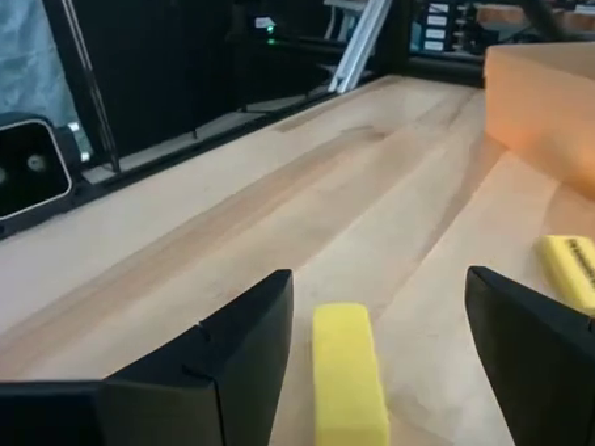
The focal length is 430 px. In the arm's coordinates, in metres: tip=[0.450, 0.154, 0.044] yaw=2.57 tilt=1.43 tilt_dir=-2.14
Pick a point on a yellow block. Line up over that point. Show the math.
Yellow block: pixel (350, 377)
Spot straight below the gripper: (382, 397)
Offset right in the image ≈ -0.009 m
Offset up in the image ≈ 0.007 m
Image right, in the arm's axes = (cos(yaw), sin(yaw)) = (cos(2.57), sin(2.57)) = (-0.841, 0.541)
Image up, in the arm's axes = (-sin(yaw), cos(yaw)) = (-0.541, -0.841)
Move = offset right * image right + offset up * image up = -0.009 * (-0.841, 0.541) + 0.007 * (-0.541, -0.841) = (0.004, -0.011) m
Goal = tip + move = (0.450, 0.154) + (0.004, -0.011) = (0.454, 0.143) m
Length of the move = sqrt(0.004^2 + (-0.011)^2) = 0.012 m
Lined up to begin with (within 0.02 m)? 0.012 < 0.02, so yes
